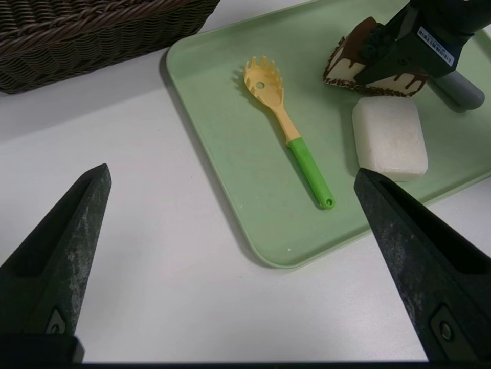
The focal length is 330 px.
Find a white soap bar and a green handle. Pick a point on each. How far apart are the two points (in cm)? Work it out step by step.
White soap bar: pixel (392, 152), depth ≈ 31.3 cm
Green handle: pixel (298, 147), depth ≈ 32.4 cm
Difference across the image ≈ 8.6 cm
Depth difference = 32.4 - 31.3 = 1.1 cm
Total distance = sqrt(difference across the image^2 + depth difference^2) = sqrt(8.6^2 + 1.1^2) = 8.7 cm
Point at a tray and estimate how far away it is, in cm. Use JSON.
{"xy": [478, 140], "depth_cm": 35.6}
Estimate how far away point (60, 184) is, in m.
0.312
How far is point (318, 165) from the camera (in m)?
0.335
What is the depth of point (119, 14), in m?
0.262
